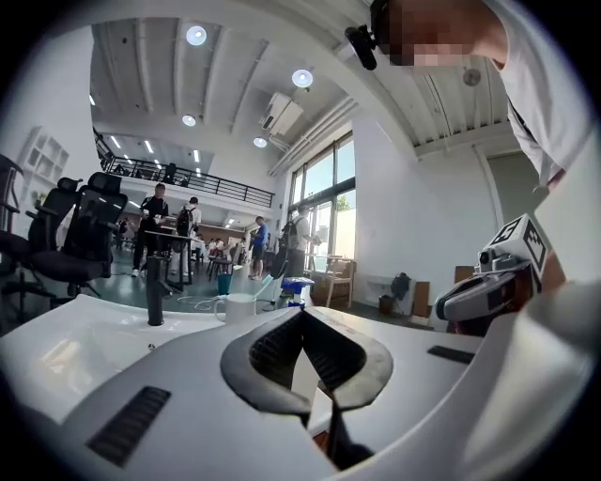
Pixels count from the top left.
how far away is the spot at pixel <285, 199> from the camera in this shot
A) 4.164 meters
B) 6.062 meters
B
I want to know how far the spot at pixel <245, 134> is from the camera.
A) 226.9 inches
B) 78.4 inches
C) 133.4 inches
A
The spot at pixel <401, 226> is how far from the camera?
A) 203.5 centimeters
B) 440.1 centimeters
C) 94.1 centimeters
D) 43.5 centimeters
A
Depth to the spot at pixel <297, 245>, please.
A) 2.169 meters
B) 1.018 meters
A
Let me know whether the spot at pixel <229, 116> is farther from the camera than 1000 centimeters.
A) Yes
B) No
B
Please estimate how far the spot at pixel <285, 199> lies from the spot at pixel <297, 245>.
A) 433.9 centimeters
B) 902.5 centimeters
A
